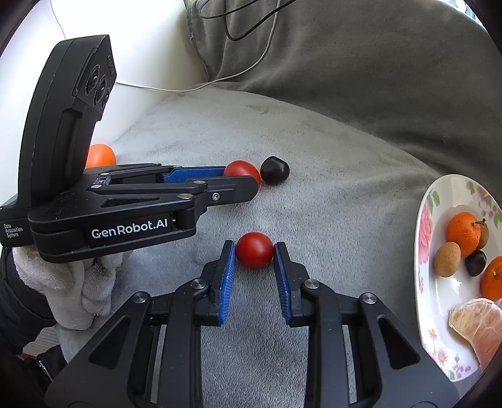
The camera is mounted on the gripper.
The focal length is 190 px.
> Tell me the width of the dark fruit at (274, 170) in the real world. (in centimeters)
roughly 2.4 cm
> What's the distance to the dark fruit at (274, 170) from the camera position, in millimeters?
roughly 158 mm
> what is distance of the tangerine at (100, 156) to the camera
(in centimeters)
roughly 19.9 cm
